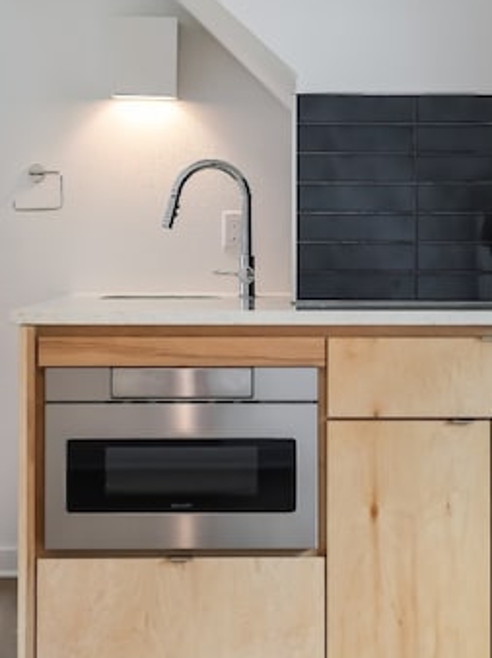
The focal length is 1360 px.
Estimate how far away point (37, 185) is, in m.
4.168
